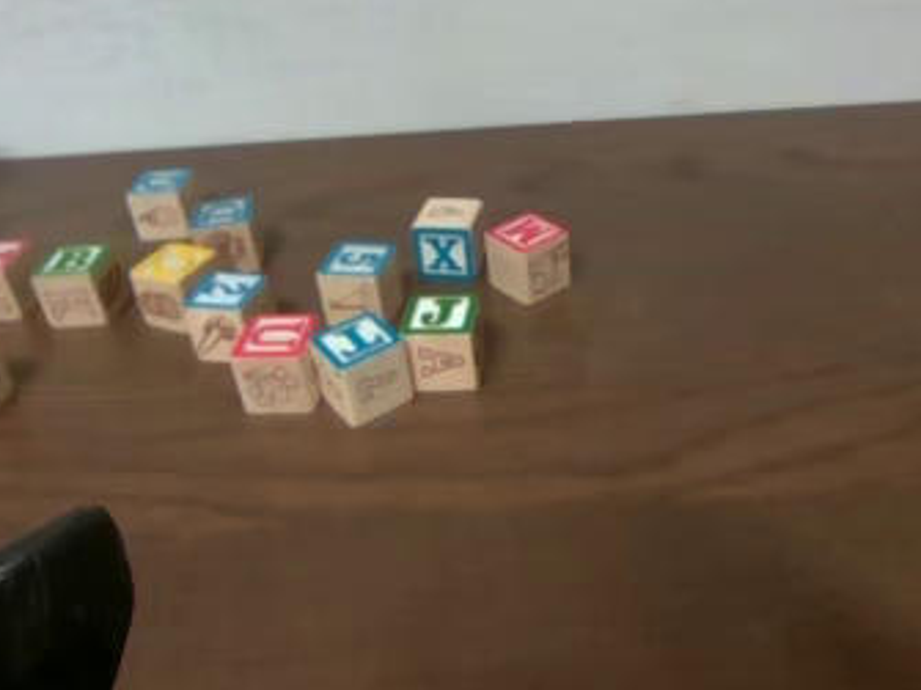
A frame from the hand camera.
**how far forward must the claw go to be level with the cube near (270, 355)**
238mm.

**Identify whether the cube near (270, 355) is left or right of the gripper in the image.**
Left.

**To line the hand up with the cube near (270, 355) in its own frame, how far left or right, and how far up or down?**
120mm to the left / 113mm down.

